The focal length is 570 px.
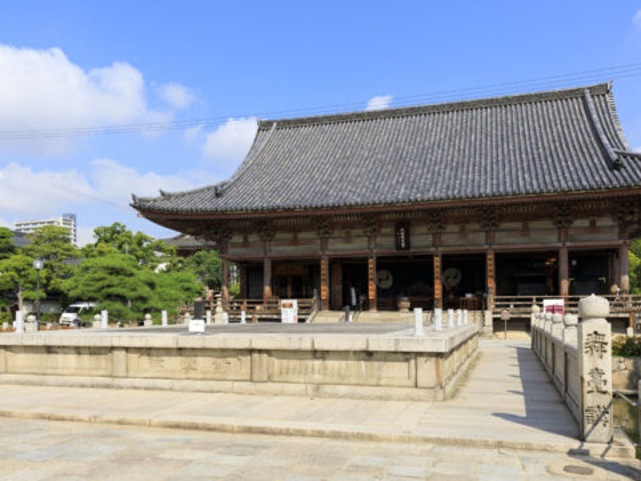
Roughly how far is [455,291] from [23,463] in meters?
27.2

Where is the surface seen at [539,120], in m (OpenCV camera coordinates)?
(11.35, -6.22, 31.82)

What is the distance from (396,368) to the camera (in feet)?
32.9

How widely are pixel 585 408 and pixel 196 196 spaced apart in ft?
82.3

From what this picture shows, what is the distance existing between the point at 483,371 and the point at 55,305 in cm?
4732

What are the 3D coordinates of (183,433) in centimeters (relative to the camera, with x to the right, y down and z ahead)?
(-188, 264, 753)

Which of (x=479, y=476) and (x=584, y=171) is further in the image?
(x=584, y=171)

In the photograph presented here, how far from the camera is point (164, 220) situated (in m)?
29.1

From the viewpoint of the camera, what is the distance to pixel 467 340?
51.6 feet

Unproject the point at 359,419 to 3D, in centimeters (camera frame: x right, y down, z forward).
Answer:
(54, 258, 821)

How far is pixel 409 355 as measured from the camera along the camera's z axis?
10.0m

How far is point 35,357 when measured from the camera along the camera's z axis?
11809mm

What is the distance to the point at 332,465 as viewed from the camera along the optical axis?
6.10m

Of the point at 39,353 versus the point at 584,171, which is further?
the point at 584,171

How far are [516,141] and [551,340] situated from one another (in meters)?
19.4

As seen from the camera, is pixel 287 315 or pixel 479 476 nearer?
pixel 479 476

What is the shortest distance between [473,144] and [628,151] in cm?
698

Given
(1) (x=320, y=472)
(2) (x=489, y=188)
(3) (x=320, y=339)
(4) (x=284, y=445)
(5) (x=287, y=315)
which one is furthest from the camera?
(2) (x=489, y=188)

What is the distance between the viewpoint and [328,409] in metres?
8.96

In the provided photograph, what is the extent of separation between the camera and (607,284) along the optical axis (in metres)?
28.6

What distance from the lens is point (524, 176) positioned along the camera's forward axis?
86.9 feet

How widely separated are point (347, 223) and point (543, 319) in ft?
39.8

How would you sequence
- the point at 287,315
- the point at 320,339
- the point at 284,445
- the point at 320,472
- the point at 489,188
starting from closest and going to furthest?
the point at 320,472
the point at 284,445
the point at 320,339
the point at 287,315
the point at 489,188
